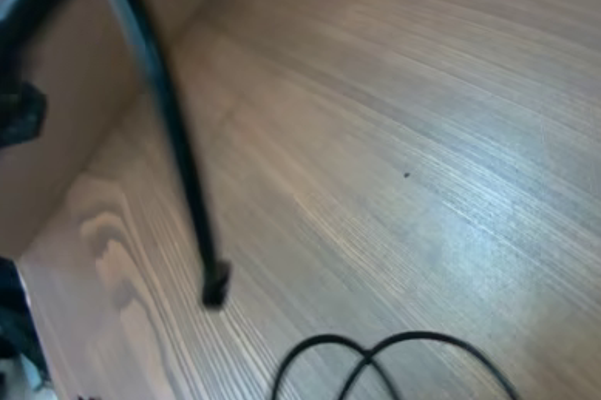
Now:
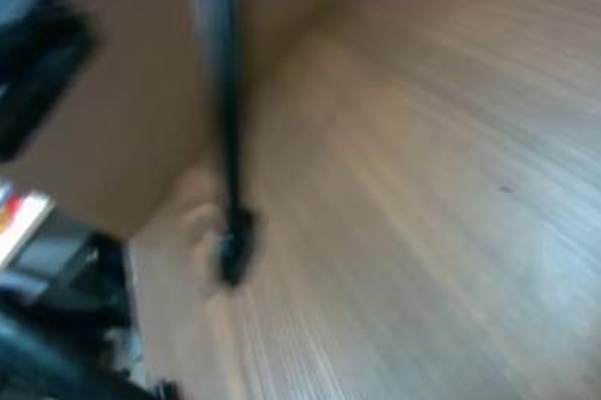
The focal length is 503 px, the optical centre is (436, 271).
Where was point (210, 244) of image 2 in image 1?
[118, 255]
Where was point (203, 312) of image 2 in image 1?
[117, 322]
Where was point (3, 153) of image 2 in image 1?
moved
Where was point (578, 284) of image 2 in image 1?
[479, 254]
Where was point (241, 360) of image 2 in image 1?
[165, 365]
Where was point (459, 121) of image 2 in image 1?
[359, 112]
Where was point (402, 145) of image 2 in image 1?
[306, 139]
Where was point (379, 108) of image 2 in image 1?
[279, 103]
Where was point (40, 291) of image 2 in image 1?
out of view
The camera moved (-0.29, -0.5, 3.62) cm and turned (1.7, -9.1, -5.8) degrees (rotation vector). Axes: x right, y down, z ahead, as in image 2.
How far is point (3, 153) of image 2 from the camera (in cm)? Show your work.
Same point in image 1: it moved, so can't triangulate
Depth by eye ≈ 18.8 cm
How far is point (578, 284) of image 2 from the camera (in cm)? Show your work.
Same point in image 1: (479, 254)
Lens distortion: small
Without the rotation = (479, 254) rotated by (-1.7, 9.1, 5.8) degrees = (562, 277)
Disparity in x = 562 - 578 = -16 px
Pixels from centre = 562 - 436 = 126 px
Depth = (focal length × move right - pixels from centre × move ahead) / disparity = (503 × (-0.29) - 126 × 3.62) / (-16) = (-145.87 - 456.12) / (-16) = -601.99 / (-16) = 37.6 cm
